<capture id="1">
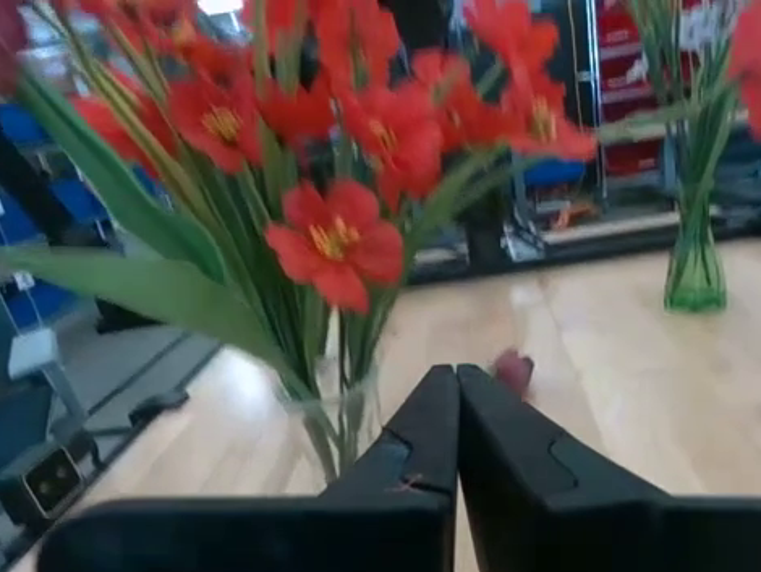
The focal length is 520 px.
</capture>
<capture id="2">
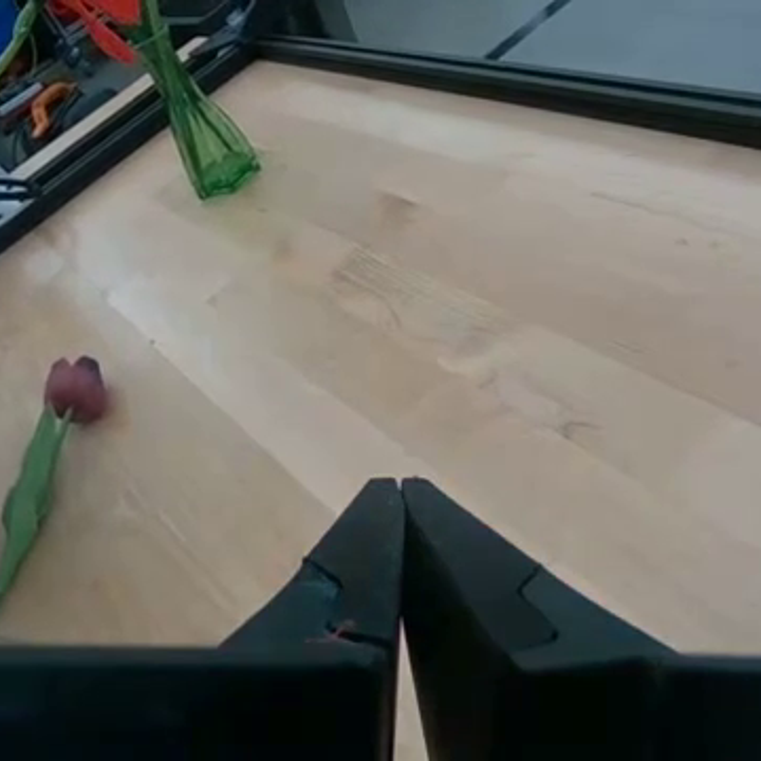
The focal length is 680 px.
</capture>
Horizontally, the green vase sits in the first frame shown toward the right.
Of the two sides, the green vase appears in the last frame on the left.
